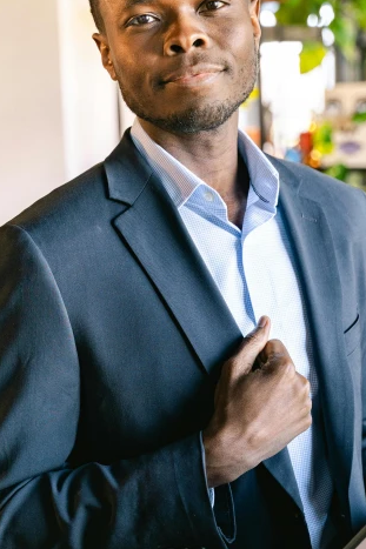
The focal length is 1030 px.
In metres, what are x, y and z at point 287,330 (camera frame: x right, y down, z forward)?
(0.13, 0.07, 1.29)

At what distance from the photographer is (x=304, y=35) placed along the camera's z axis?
240 inches

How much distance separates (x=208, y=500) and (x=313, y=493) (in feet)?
0.78

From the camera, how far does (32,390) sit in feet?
3.68

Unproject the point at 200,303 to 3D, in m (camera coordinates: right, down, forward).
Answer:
(0.02, 0.03, 1.19)

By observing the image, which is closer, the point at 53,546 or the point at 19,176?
the point at 53,546

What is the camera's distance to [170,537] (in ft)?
3.58

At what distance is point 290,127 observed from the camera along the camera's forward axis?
5.81 m

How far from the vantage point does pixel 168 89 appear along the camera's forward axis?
1255mm

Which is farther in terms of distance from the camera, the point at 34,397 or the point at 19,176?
the point at 19,176

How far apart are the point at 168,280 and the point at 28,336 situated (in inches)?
6.9

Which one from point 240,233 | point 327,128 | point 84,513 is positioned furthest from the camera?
point 327,128

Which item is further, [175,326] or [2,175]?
[2,175]

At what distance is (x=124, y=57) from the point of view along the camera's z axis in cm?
129

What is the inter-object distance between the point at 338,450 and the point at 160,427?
245mm

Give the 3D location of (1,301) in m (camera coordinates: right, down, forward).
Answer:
(-0.20, 0.03, 1.15)

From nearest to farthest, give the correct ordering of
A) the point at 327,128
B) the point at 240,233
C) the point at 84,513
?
the point at 84,513
the point at 240,233
the point at 327,128

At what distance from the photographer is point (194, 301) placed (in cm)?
119

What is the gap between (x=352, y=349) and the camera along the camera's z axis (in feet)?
4.49

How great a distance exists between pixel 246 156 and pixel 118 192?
9.3 inches

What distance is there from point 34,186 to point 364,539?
12.0ft

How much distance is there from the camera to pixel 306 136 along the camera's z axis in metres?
4.29

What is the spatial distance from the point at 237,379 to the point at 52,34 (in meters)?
3.55
